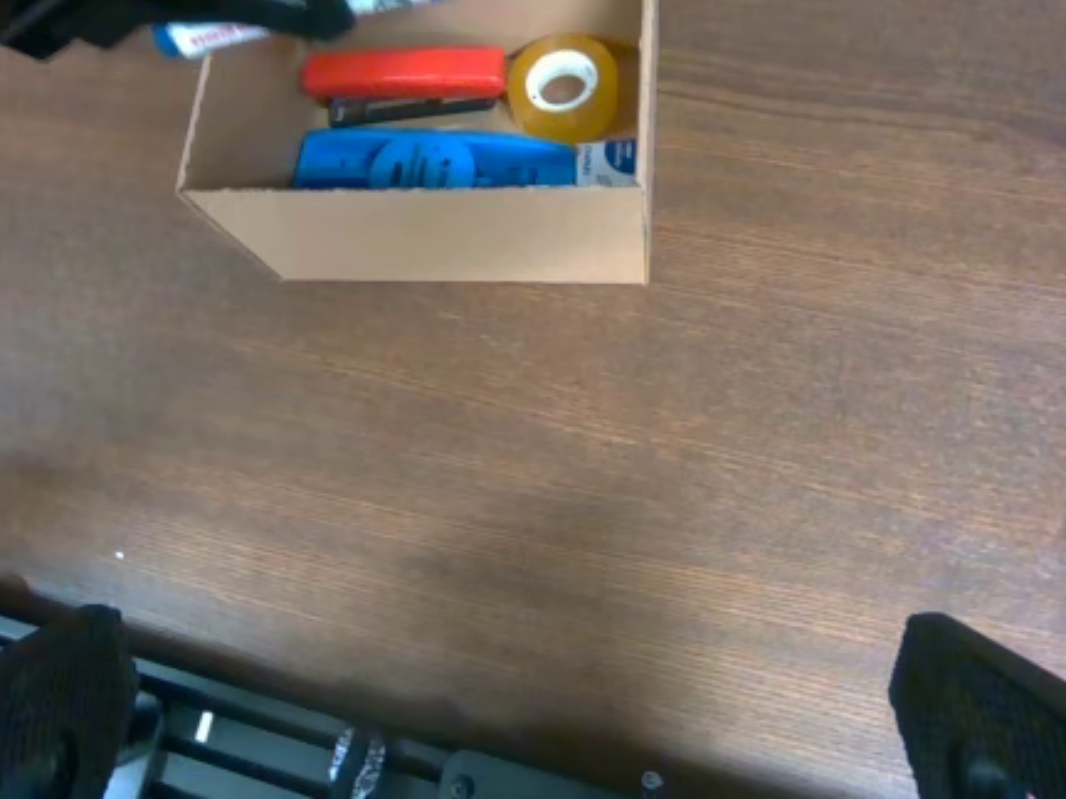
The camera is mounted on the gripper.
- how wide would u say the close tape roll is
[A] 6 cm
[B] 3 cm
[C] 19 cm
[D] 10 cm
- [A] 6 cm
